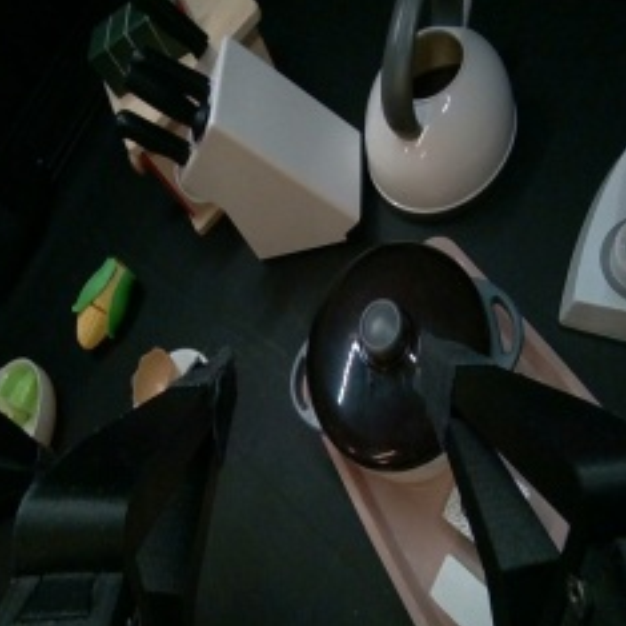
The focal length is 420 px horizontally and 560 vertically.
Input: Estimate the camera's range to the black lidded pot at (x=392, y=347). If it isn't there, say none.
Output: 231 mm from the camera.
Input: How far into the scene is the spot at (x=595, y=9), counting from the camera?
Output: That's 380 mm.
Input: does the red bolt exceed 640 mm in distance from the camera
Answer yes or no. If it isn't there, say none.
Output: none
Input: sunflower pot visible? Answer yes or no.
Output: No
